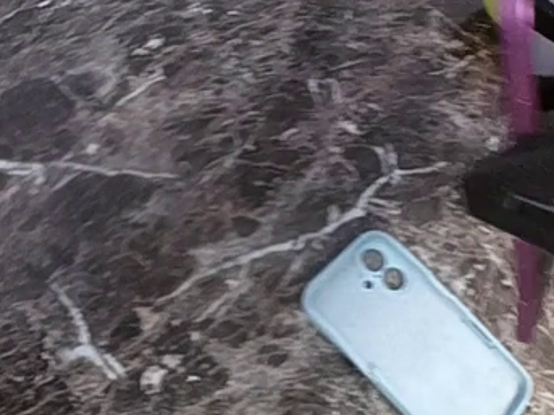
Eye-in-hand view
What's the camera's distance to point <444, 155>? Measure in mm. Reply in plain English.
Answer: Roughly 404 mm.
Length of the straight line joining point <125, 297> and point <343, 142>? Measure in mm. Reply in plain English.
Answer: Approximately 187 mm.
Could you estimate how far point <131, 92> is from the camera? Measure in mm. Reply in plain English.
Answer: Roughly 388 mm from the viewpoint.
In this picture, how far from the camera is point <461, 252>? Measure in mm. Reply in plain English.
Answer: Somewhere near 367 mm.
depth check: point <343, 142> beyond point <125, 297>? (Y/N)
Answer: Y.
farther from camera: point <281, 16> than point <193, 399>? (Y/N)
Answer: Y.
